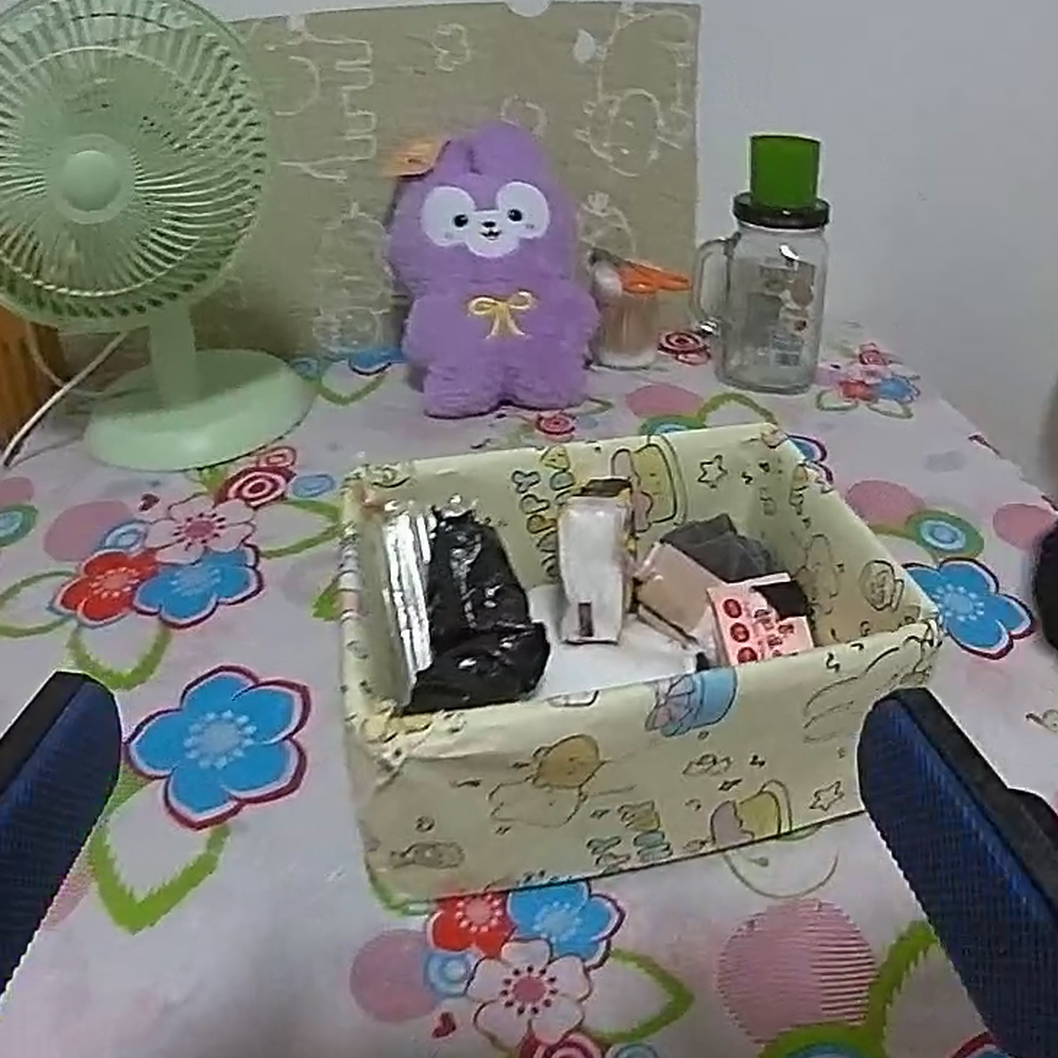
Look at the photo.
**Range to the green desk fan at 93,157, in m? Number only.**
0.44

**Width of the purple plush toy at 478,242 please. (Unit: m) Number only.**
0.12

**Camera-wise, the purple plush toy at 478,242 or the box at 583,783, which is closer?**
box

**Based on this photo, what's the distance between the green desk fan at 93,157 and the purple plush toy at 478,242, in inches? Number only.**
11

